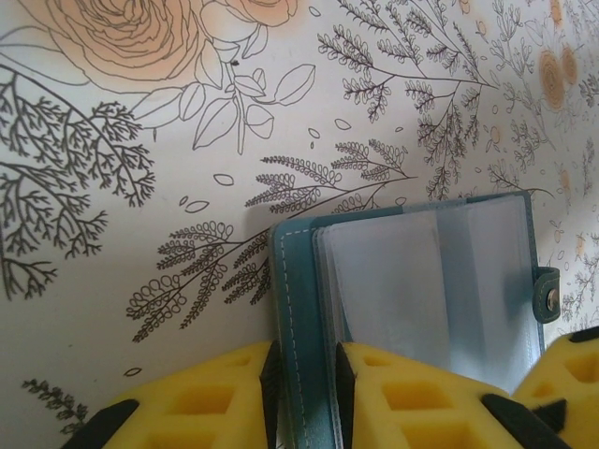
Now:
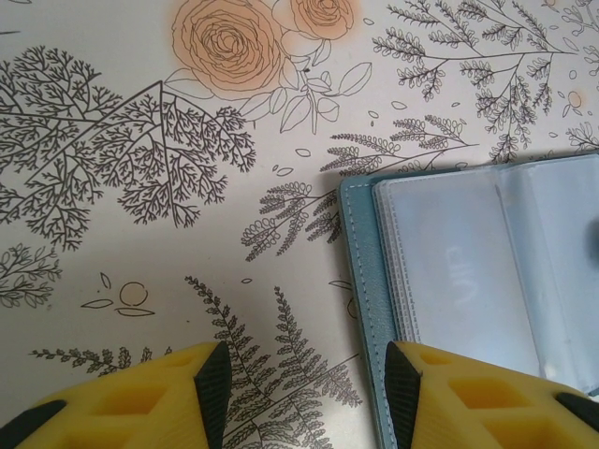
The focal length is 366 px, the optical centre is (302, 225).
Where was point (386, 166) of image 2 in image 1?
[324, 200]
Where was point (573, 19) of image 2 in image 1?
[497, 53]
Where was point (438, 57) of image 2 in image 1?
[385, 71]
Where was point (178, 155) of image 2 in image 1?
[17, 176]
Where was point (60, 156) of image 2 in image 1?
out of view
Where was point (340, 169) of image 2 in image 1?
[271, 204]
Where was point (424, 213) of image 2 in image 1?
[369, 267]
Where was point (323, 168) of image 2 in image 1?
[249, 202]
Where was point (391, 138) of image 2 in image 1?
[332, 166]
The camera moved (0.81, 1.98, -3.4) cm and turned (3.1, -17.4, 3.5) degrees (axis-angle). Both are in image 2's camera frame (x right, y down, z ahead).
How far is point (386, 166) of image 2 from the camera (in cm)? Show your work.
In image 1: (324, 200)
Lens distortion: small
Corrected for the turn = (324, 200) rotated by (-3.1, 17.4, -3.5) degrees = (440, 214)
Disparity in x = 440 - 386 = 54 px
Pixels from centre = 440 - 302 = 138 px
Depth = (focal length · move right - pixels from centre · move ahead) / disparity = (366 · 0.81 - 138 · (-3.4)) / 54 = (296.46 - (-469.2)) / 54 = 765.66 / 54 = 14.2 cm
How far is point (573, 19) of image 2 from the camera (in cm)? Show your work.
In image 1: (497, 53)
Lens distortion: small
Corrected for the turn = (497, 53) rotated by (-3.1, 17.4, -3.5) degrees = (650, 20)
Disparity in x = 650 - 573 = 77 px
Pixels from centre = 650 - 302 = 348 px
Depth = (focal length · move right - pixels from centre · move ahead) / disparity = (366 · 0.81 - 348 · (-3.4)) / 77 = (296.46 - (-1183.2)) / 77 = 1479.66 / 77 = 19.2 cm
